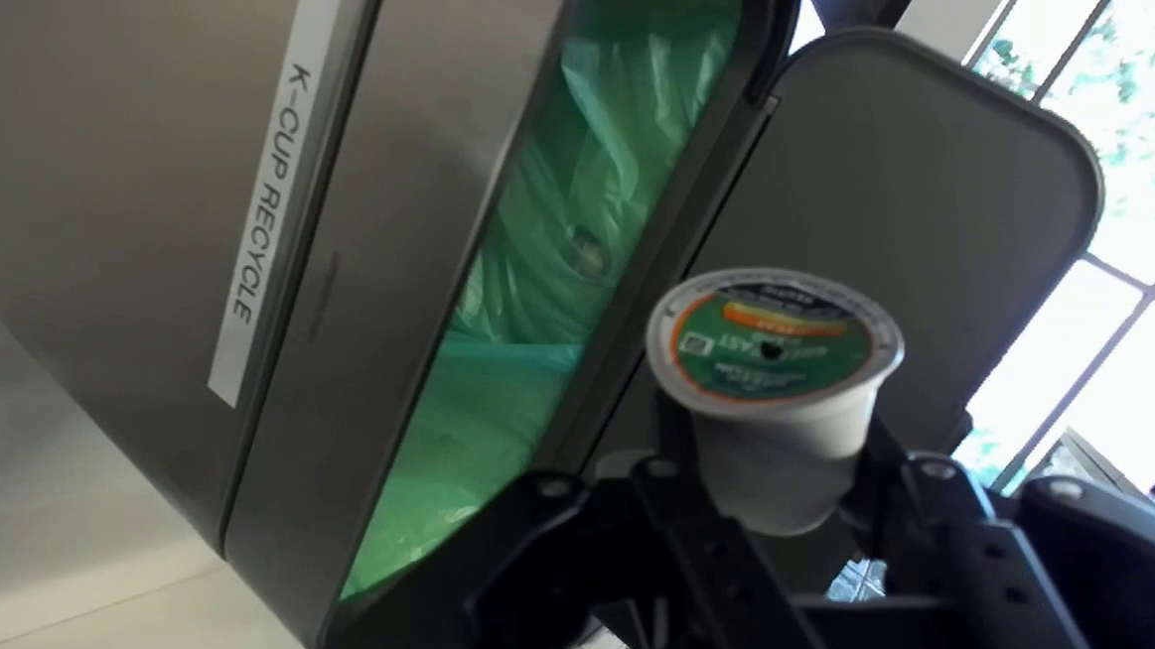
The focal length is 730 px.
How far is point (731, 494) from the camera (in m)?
0.149
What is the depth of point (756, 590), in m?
0.089
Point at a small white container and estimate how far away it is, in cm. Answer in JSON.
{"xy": [773, 345], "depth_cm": 14.5}
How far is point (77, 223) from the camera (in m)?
0.222
